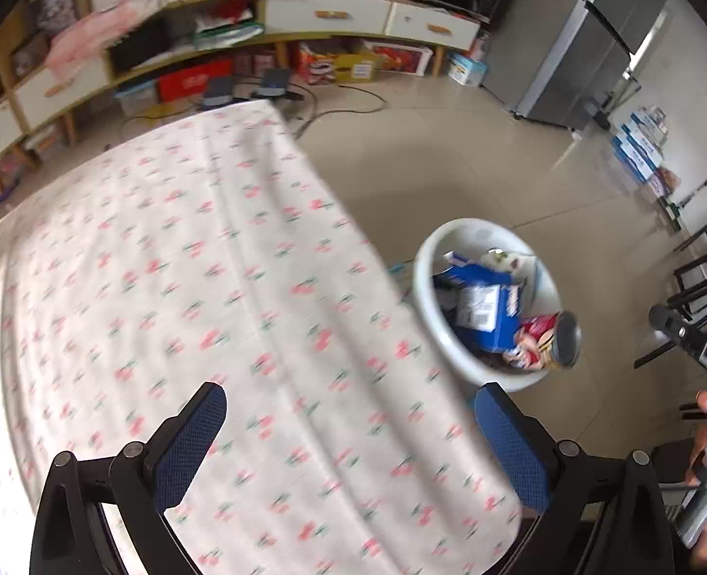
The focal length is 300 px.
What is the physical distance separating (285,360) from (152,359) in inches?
3.94

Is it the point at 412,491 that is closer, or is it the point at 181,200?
the point at 412,491

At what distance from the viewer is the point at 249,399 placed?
177 mm

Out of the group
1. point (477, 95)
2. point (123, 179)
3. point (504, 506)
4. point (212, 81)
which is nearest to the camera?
point (504, 506)

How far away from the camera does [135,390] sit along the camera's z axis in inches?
6.36

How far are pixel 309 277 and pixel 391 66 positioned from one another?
4.108 ft

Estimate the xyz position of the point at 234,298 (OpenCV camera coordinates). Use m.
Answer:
(-0.087, 0.008, 0.205)

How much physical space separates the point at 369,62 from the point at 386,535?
1.266 meters

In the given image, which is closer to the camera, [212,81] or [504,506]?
[504,506]

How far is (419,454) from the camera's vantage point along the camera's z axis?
181 mm

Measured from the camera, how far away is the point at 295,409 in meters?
0.180

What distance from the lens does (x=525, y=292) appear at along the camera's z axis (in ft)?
0.888

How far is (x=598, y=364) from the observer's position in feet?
1.978

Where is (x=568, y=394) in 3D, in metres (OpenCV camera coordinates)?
(0.519, 0.251, 0.546)

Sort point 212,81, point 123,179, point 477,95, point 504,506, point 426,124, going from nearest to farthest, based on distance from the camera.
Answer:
point 504,506 → point 123,179 → point 212,81 → point 426,124 → point 477,95

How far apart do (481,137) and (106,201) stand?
1095mm

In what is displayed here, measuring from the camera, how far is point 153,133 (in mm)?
266

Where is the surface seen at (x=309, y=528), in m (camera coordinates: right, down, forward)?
(-0.029, 0.154, 0.144)

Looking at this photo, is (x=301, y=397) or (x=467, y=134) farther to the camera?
(x=467, y=134)

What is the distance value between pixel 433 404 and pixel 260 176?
25.0cm

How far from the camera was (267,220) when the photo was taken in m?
0.241

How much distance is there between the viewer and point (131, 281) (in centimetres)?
19.4

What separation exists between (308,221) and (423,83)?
1191 millimetres
